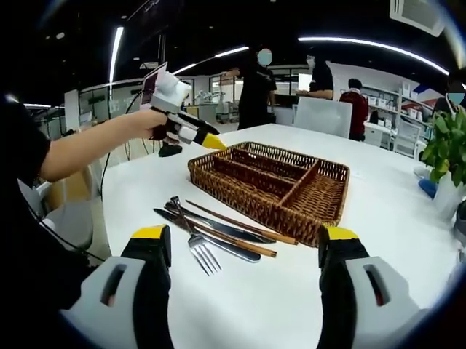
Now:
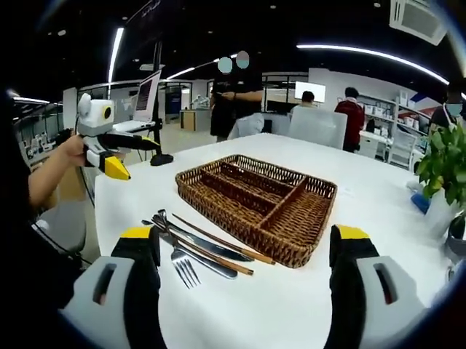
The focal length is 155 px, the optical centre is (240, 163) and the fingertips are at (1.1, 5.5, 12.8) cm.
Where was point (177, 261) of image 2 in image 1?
[196, 248]
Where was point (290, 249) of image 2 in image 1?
[314, 225]
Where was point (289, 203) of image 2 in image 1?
[304, 185]
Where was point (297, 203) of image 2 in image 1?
[312, 185]
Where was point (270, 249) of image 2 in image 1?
[292, 228]
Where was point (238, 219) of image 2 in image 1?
[258, 198]
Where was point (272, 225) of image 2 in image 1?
[290, 205]
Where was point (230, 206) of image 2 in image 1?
[246, 189]
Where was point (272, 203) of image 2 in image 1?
[289, 183]
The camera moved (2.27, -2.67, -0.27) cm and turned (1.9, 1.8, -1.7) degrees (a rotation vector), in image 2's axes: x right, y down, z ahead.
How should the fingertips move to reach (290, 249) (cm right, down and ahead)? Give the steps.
Match in image 1: (314, 225)
Lens distortion: too large to triangulate
Depth by eye ~ 18.8 cm
Right of the camera ~ 7.2 cm
Down from the camera ~ 12.2 cm
From the fingertips = (right, down, depth) - fingertips = (7.2, 12.2, 18.8) - (1.1, 5.5, 12.8) = (6.1, 6.7, 6.0) cm
Would closing now pinch that exact spot? no
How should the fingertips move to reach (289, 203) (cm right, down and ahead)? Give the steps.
Match in image 1: (304, 185)
Lens distortion: too large to triangulate
Depth by eye ~ 33.6 cm
Right of the camera ~ 11.3 cm
Down from the camera ~ 9.2 cm
From the fingertips = (right, down, depth) - fingertips = (11.3, 9.2, 33.6) - (1.1, 5.5, 12.8) = (10.2, 3.7, 20.8) cm
Would closing now pinch that exact spot? no
